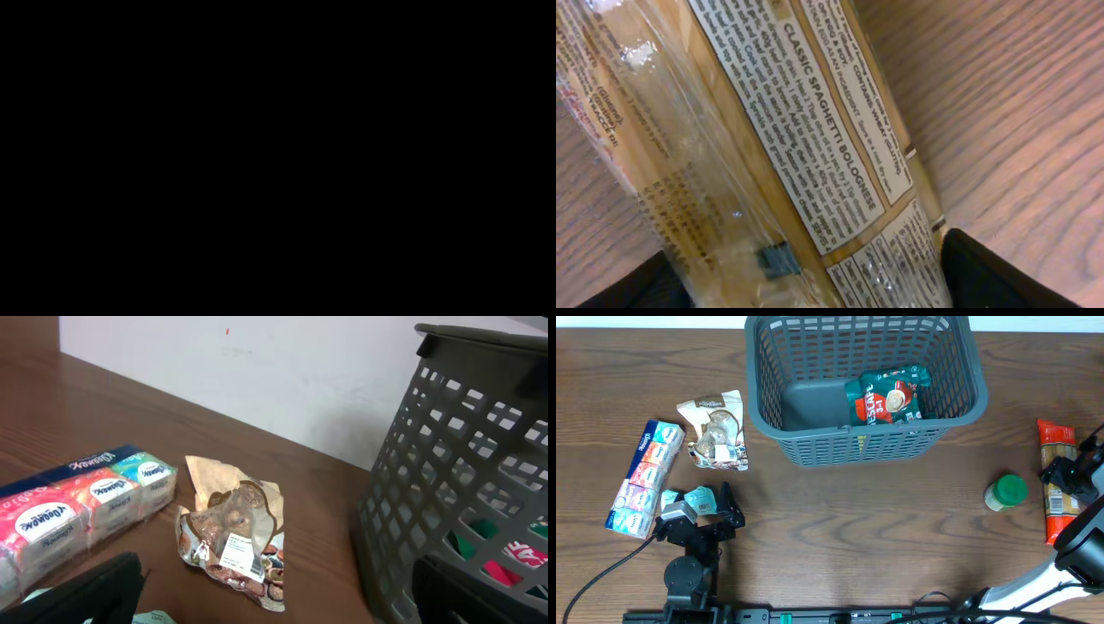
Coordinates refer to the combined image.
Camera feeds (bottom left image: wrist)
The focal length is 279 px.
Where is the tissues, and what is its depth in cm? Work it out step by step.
Location: (77, 509)
Opposite edges: (46, 471), (93, 546)
Span in pixels = sqrt((93 - 46)^2 + (546 - 471)^2) = 89 px
Actual span ≈ 7.8 cm
Distance from the camera = focal length * actual span / span in pixels = 279 * 7.8 / 89 = 24.5 cm
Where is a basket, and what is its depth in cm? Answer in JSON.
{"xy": [453, 487], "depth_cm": 21.2}
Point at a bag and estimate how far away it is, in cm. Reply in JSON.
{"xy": [235, 539], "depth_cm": 29.6}
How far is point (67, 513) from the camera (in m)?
0.217
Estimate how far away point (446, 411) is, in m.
0.241
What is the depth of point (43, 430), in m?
0.380
